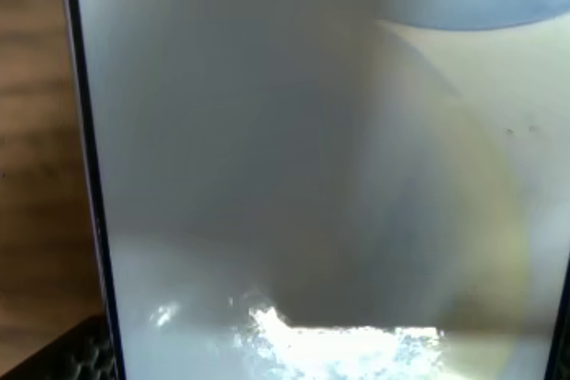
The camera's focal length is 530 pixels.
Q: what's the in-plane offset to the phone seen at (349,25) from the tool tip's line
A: About 0 cm to the right and 6 cm up.
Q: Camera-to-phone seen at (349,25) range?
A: About 7 cm.
